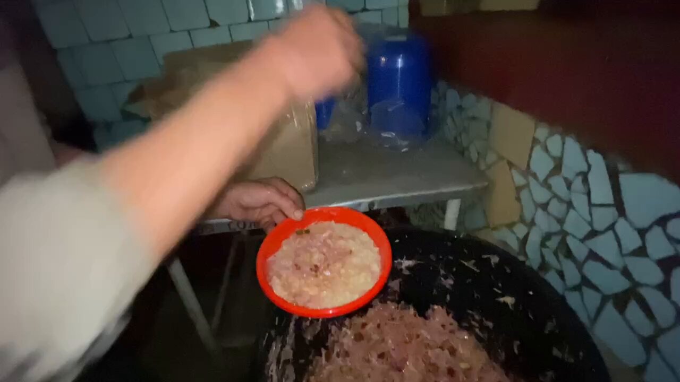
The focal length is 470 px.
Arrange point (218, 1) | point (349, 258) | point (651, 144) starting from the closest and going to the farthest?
point (651, 144), point (349, 258), point (218, 1)

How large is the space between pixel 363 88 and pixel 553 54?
1.47 feet

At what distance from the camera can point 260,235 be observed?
4.09 ft

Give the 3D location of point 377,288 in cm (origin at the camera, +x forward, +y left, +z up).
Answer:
(55, -4, -11)

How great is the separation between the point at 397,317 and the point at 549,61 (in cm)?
41

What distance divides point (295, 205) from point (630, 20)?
43 centimetres

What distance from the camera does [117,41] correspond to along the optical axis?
934mm

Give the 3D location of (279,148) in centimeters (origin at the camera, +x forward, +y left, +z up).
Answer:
(72, 9, 7)

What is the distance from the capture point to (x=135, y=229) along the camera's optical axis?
262 millimetres

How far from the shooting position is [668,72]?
14.6 inches

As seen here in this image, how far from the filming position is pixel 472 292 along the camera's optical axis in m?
0.66

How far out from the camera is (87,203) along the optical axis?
0.83 feet

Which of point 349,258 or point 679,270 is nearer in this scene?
point 679,270

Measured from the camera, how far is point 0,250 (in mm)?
232

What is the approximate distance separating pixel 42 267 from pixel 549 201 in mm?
559

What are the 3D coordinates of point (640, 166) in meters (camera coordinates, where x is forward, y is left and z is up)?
(0.44, -0.28, 0.02)

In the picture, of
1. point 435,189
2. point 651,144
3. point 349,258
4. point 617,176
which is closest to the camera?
point 651,144

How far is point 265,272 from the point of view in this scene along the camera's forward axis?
593 mm

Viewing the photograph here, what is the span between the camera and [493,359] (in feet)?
2.09

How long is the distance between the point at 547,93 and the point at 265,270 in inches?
15.5

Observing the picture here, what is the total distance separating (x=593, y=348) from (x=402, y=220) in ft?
2.21

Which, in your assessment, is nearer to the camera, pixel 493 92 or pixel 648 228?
pixel 648 228
